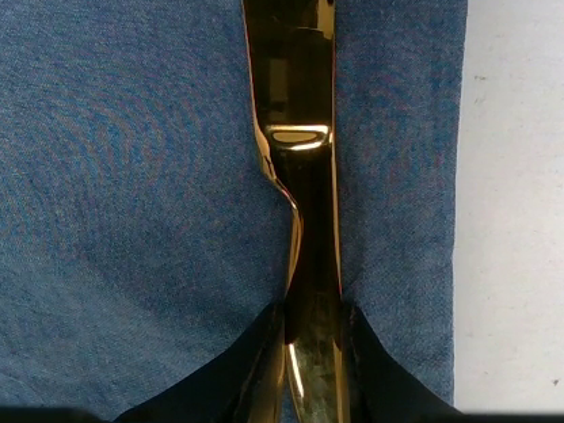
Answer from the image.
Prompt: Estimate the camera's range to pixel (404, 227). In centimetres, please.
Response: 13.4 centimetres

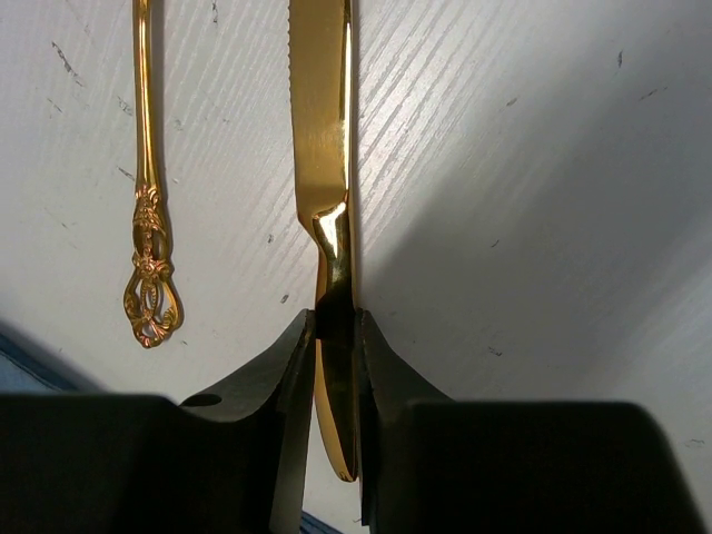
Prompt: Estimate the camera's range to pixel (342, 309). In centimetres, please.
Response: 14.3 centimetres

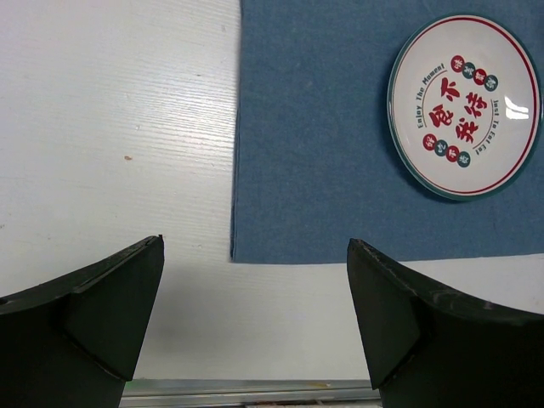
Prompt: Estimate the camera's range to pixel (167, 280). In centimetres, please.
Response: 31.5 centimetres

